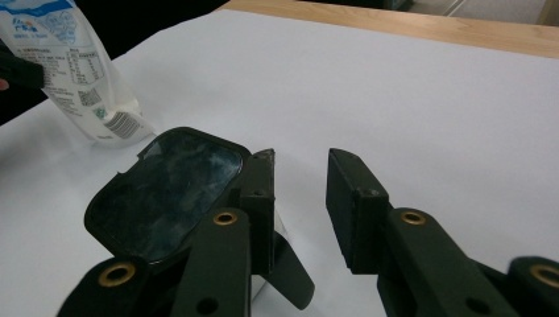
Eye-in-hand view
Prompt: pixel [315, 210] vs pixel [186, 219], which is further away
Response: pixel [315, 210]

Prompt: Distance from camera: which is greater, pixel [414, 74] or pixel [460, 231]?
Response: pixel [414, 74]

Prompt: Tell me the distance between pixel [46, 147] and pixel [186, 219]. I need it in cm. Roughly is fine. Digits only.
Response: 34

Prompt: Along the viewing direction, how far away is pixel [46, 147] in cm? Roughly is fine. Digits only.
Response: 35

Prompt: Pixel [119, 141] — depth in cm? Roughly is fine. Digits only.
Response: 31

